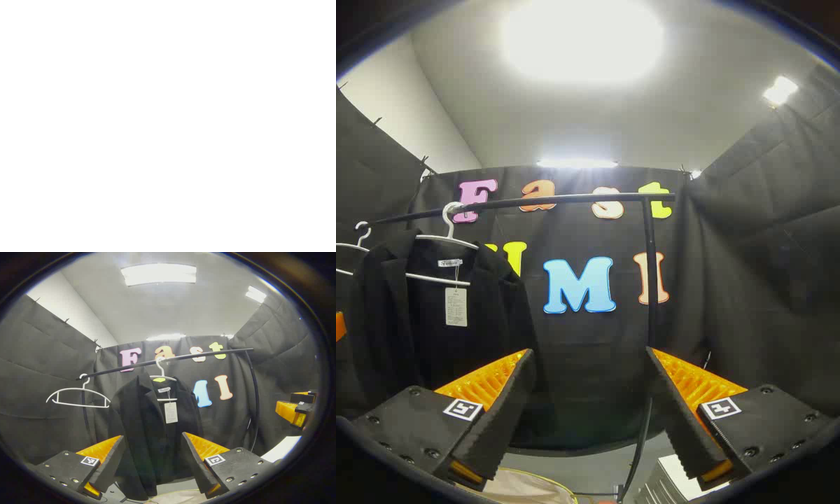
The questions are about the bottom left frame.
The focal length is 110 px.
Q: Let me know the depth of the black rail at column 182, row 357. Tell me briefly.
A: Somewhere near 0.492 metres.
Q: How far away from the viewer does the spot at column 200, row 391 sit? Tell me briefly.
A: 1.090 metres from the camera.
Q: I'd like the distance from the camera to the spot at column 171, row 365. Answer in a sentence.
A: It's about 1.251 metres away.
